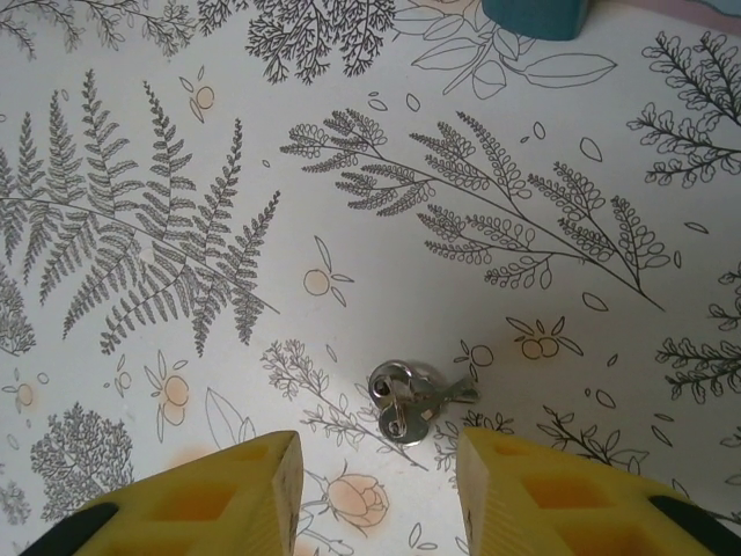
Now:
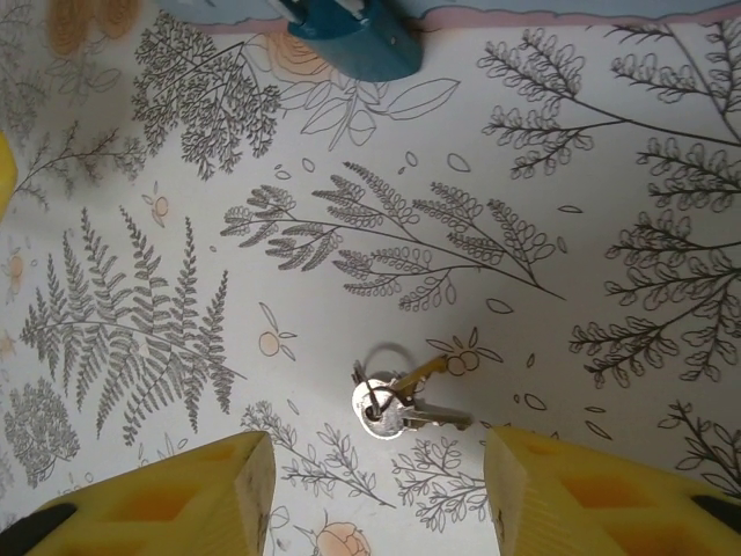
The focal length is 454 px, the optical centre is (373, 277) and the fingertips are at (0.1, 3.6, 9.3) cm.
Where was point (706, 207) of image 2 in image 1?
out of view
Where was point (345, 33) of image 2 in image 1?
out of view
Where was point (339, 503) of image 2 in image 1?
[364, 456]
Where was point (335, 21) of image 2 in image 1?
out of view
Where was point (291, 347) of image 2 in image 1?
[344, 291]
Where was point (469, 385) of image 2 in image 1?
[541, 370]
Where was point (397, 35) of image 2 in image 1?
out of view
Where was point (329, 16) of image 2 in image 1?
out of view
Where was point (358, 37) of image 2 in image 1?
out of view
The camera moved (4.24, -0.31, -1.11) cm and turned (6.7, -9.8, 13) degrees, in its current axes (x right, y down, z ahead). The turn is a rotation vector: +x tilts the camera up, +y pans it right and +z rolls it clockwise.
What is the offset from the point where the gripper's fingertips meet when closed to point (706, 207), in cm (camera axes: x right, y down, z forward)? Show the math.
Match in image 1: out of view, so can't triangulate
Estimated depth ~ 8.8 cm
Right of the camera ~ 6.6 cm
Down from the camera ~ -1.4 cm
Offset = (right, down, depth) - fingertips = (6.6, -1.4, 8.8) - (0.1, 3.6, 9.3) = (6.5, -5.0, -0.5) cm
Between the fingers? no
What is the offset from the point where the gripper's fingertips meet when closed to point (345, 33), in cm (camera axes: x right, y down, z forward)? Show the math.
Match in image 1: out of view, so can't triangulate
Estimated depth ~ 9.9 cm
Right of the camera = (x - centre x) * depth / focal length = (345 - 373) * 9.9 / 454 = -0.6 cm
Down from the camera = (y - centre y) * depth / focal length = (33 - 277) * 9.9 / 454 = -5.3 cm
Offset = (right, down, depth) - fingertips = (-0.6, -5.3, 9.9) - (0.1, 3.6, 9.3) = (-0.7, -8.9, 0.6) cm
Between the fingers? no
